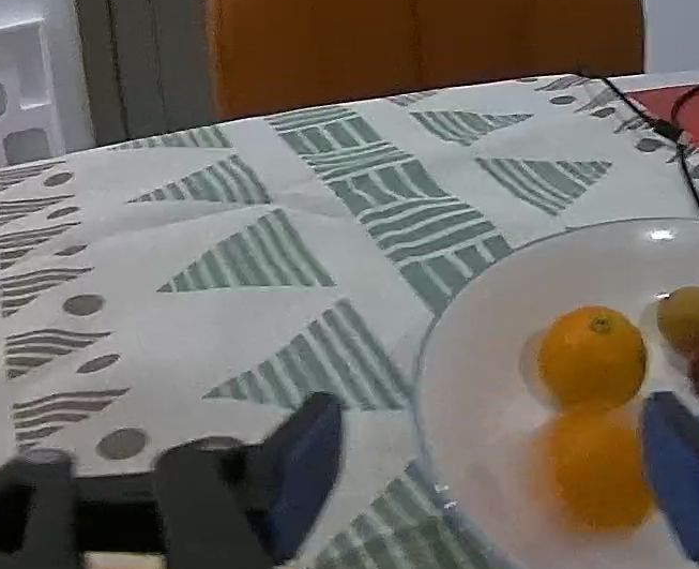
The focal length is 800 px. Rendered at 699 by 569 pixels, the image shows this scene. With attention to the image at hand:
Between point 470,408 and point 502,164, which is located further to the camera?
point 502,164

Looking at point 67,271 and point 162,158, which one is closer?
point 67,271

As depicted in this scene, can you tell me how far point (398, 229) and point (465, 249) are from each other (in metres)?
0.034

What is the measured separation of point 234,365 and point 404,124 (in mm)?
237

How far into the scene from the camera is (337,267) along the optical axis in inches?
13.88

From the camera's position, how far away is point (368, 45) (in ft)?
2.407

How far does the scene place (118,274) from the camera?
356 millimetres

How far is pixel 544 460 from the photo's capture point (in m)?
0.241

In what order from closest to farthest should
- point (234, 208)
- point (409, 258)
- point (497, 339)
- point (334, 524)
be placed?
point (334, 524)
point (497, 339)
point (409, 258)
point (234, 208)

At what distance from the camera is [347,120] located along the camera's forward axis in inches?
19.33

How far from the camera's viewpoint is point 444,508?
0.784 ft

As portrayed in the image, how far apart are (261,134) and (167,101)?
48.76 inches

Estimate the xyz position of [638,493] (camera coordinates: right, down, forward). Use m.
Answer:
(0.083, 0.063, 0.220)

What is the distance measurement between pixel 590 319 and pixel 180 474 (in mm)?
190

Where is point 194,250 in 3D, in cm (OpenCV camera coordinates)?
(-7.3, -1.5, 37.0)

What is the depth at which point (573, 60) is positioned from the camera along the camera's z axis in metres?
0.788

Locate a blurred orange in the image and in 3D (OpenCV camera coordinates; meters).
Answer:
[598,469], at (0.072, 0.056, 0.224)

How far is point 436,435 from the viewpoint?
22.1 cm
